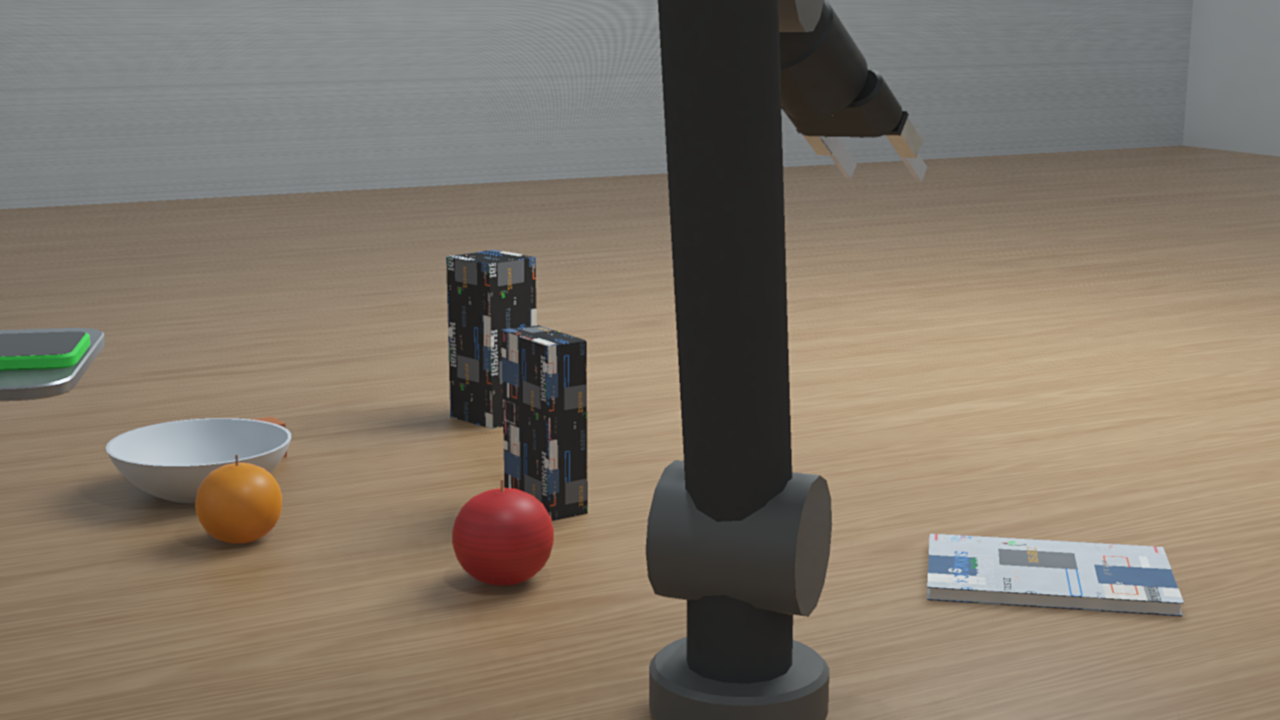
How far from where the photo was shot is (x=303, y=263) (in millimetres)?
2934

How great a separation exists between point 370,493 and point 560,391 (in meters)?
0.237

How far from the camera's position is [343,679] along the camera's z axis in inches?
46.02

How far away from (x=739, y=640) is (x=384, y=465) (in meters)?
0.706

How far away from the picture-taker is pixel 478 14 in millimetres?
4051

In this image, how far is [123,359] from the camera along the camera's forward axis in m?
2.176

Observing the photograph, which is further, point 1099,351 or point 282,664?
point 1099,351

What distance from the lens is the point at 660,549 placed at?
1063 mm

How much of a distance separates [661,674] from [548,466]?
17.26 inches

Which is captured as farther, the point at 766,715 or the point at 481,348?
the point at 481,348

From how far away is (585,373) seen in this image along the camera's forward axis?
1506 mm

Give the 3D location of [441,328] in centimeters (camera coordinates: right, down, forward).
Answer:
(-28.3, -4.5, 237.4)

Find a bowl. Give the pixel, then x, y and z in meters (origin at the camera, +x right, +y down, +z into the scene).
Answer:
[194, 450], at (-0.446, 0.091, 1.663)

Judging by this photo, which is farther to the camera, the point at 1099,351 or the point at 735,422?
the point at 1099,351

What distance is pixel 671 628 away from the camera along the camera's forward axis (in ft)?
4.141

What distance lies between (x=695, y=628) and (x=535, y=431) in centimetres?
46.2

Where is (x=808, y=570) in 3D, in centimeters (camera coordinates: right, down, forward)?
(10.8, 13.5, 106.5)

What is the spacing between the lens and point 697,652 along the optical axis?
1.088 meters
